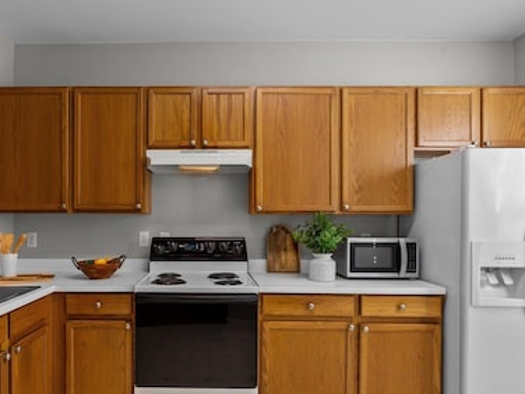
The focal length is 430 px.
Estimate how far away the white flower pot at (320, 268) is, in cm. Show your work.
Endpoints: (322, 253), (322, 282)
Actual size ≈ 18.9 cm
Apparent size = 282 − 253 = 29 px
Distance = focal length × actual size / apparent size = 430 × 18.9 / 29 = 280.2 cm
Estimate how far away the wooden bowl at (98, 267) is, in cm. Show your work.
Endpoints: (71, 261), (125, 258)
Actual size ≈ 37.0 cm
Apparent size = √((125 − 71)² + (261 − 258)²) = 54 px
Distance = focal length × actual size / apparent size = 430 × 37.0 / 54 = 294.6 cm
